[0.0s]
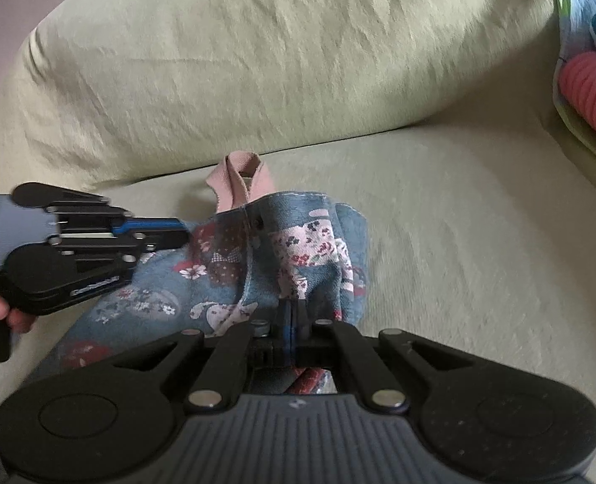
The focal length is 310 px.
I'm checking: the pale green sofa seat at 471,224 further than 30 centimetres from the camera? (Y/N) N.
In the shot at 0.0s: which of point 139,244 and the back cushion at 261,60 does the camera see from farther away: back cushion at 261,60
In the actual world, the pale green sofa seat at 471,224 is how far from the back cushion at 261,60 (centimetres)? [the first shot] 34.1
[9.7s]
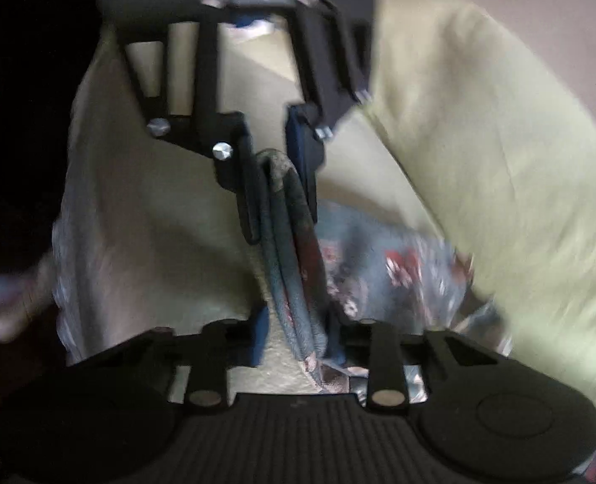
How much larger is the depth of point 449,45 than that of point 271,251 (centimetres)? 42.0
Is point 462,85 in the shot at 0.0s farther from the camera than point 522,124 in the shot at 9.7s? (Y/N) N.
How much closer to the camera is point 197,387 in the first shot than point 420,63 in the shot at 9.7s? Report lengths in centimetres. 55.9
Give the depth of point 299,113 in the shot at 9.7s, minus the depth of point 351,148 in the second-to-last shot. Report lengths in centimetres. -24.4
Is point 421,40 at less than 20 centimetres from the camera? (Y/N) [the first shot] N.
